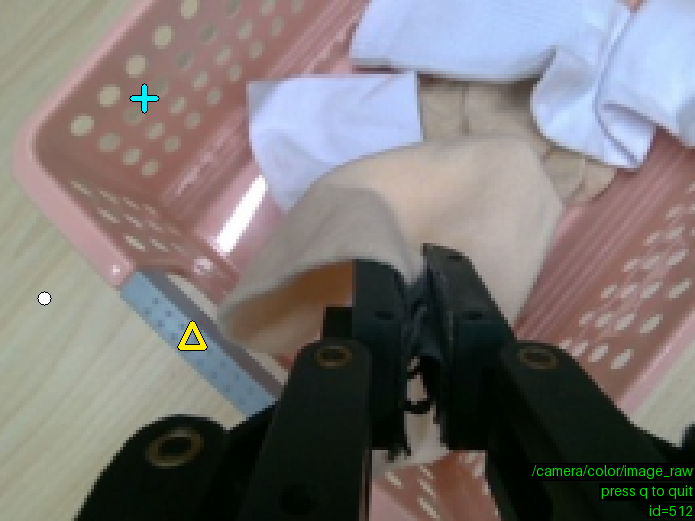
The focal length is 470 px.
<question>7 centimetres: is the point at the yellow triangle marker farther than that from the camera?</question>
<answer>yes</answer>
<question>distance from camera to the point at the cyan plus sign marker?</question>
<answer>about 19.4 centimetres</answer>
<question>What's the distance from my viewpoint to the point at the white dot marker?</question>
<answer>about 24.9 centimetres</answer>
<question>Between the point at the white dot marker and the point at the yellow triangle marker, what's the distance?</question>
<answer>about 14.4 centimetres</answer>
